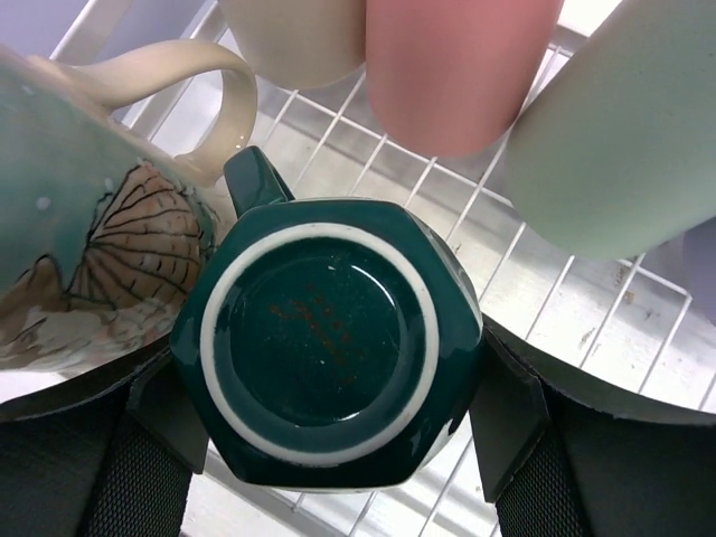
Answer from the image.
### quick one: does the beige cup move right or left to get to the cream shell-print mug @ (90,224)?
left

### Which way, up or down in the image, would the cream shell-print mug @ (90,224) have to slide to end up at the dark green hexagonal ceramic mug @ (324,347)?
down

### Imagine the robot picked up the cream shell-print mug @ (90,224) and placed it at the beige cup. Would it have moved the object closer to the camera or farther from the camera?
farther

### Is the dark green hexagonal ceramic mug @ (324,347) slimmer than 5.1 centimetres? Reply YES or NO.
NO

